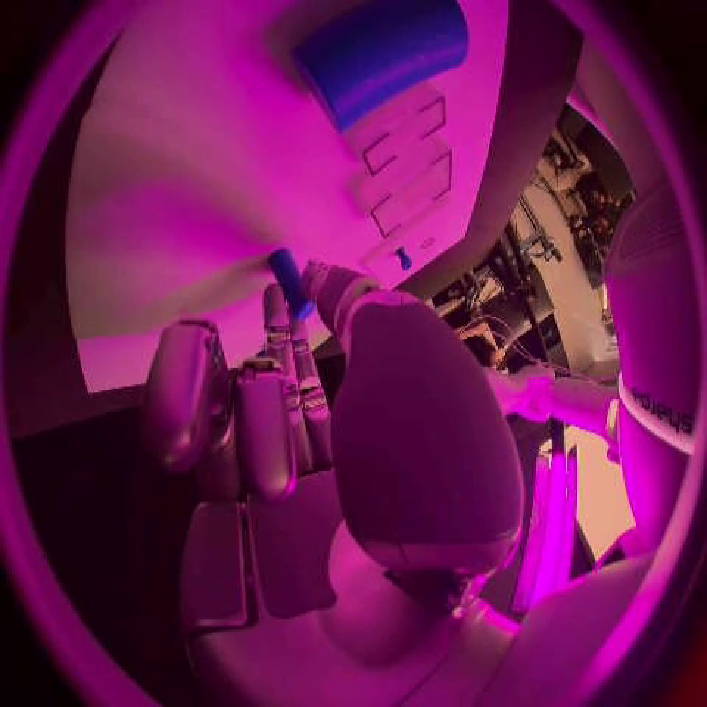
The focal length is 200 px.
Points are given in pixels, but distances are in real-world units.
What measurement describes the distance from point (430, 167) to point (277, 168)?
10.0 centimetres

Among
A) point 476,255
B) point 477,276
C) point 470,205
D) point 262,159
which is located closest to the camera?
point 262,159

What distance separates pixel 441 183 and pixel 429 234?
4.38 inches

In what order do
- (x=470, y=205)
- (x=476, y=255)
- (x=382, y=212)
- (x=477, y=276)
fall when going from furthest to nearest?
(x=477, y=276) → (x=476, y=255) → (x=470, y=205) → (x=382, y=212)

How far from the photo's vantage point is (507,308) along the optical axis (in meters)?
1.21

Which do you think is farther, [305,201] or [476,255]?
[476,255]

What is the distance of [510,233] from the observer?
0.49 metres

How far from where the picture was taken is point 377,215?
128mm

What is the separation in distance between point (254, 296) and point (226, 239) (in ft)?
0.21

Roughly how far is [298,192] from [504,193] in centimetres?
32.4

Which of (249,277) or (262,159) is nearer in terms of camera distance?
(262,159)

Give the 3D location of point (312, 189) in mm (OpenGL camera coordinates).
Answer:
(-21, 80, -104)

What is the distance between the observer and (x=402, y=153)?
0.09m

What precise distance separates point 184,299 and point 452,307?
1733 millimetres

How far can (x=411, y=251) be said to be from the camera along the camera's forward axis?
0.24 m

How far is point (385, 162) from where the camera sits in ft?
0.32

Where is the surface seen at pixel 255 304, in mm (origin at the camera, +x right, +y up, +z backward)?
(-85, 36, -169)

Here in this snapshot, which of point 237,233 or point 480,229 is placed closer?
point 237,233

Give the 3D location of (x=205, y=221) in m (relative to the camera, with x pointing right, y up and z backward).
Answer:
(-0.075, 0.055, -0.079)

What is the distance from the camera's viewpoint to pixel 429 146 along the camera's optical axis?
0.09 meters

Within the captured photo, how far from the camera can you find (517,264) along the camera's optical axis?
1.651ft

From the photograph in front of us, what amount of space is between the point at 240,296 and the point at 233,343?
0.241 ft

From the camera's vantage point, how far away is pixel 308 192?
10.4 cm
